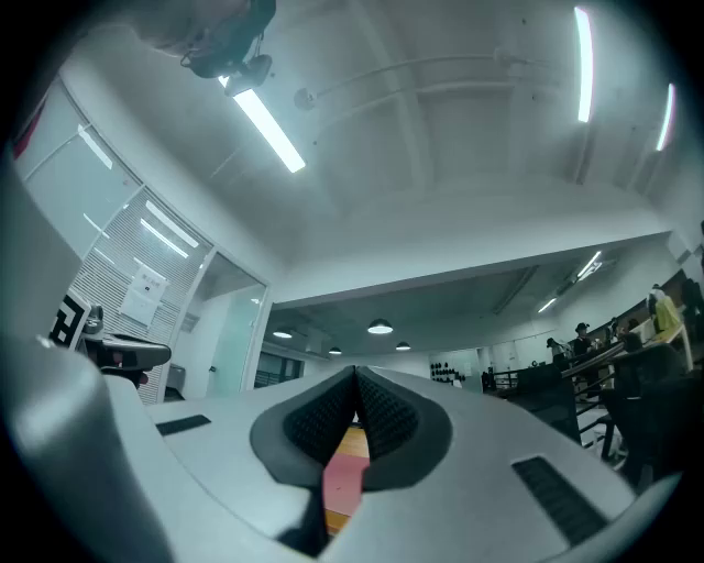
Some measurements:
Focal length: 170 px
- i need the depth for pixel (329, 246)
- ~104.0 inches.
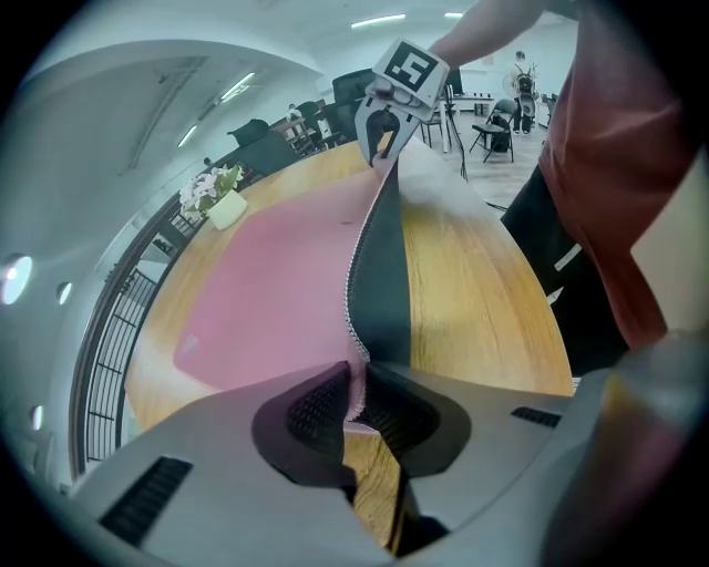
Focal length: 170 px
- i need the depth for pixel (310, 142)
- ~83.9 inches.
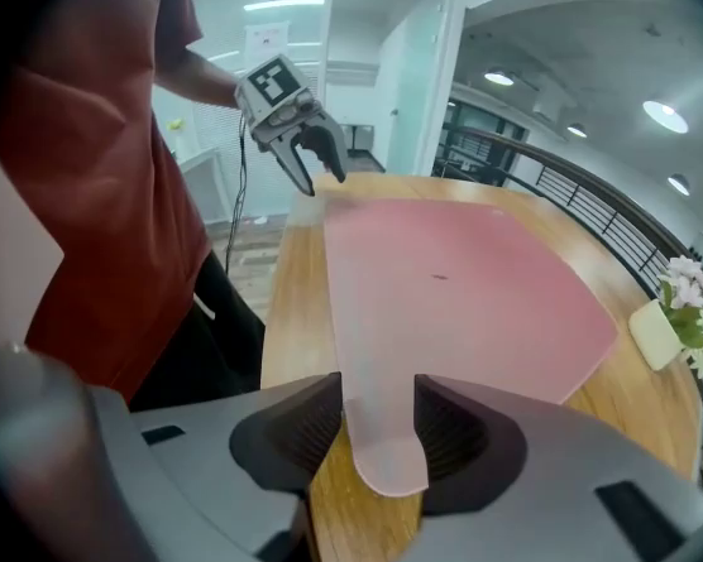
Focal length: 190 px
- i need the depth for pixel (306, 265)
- ~8.6 inches.
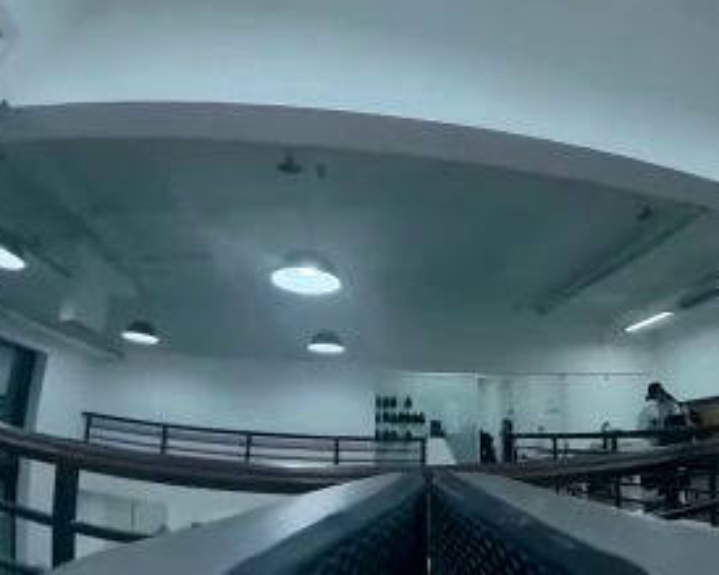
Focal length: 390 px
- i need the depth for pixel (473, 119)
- ~56.5 inches.
